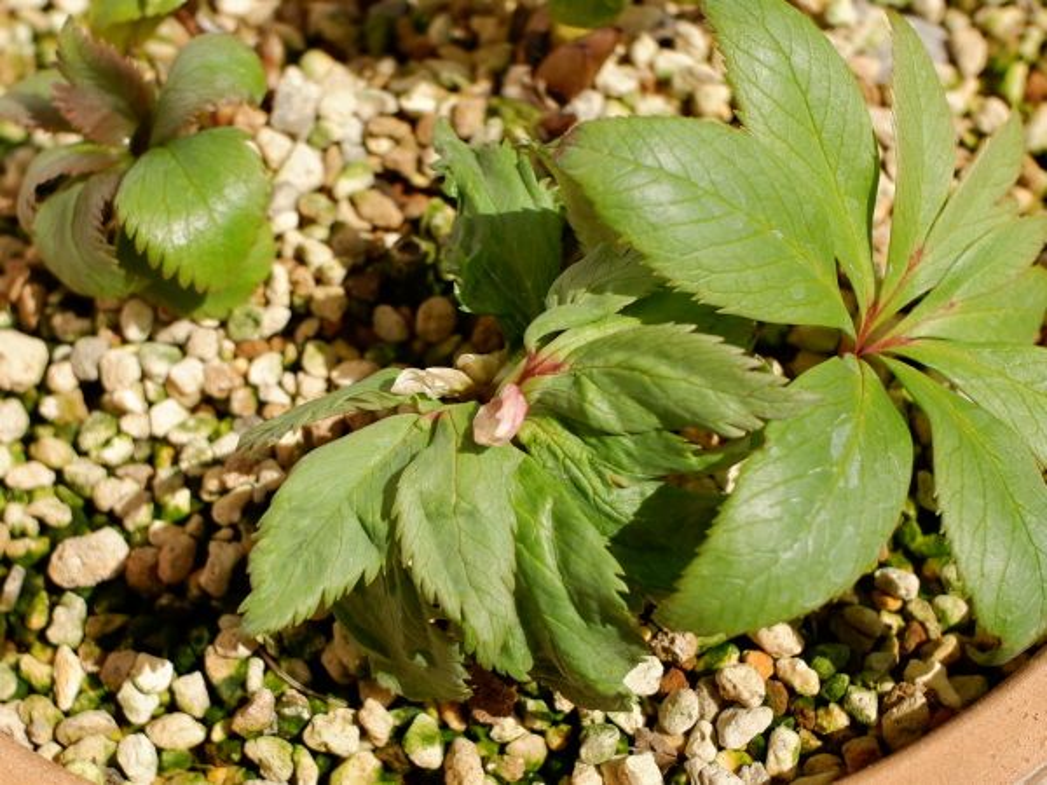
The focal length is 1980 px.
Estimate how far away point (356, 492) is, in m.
0.301
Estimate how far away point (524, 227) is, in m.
0.331
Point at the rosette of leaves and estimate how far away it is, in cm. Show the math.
Position in the image: (513, 461)
Opposite edges: (372, 665), (650, 273)
Apparent size = √((650 − 372)² + (665 − 273)²) = 481 px
Physical size ≈ 7.3 cm
Distance = focal length × physical size / apparent size = 1980 × 7.3 / 481 = 30.0 cm
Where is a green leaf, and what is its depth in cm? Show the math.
Position in the image: (709, 215)
Opposite edges: (573, 131), (848, 320)
Apparent size = √((848 − 573)² + (320 − 131)²) = 334 px
Physical size ≈ 4.9 cm
Distance = focal length × physical size / apparent size = 1980 × 4.9 / 334 = 29.0 cm
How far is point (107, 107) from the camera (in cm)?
35.4
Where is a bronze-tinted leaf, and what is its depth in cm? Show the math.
Position in the image: (100, 89)
Opposite edges: (61, 30), (131, 138)
Apparent size = √((131 − 61)² + (138 − 30)²) = 129 px
Physical size ≈ 2.3 cm
Distance = focal length × physical size / apparent size = 1980 × 2.3 / 129 = 35.3 cm
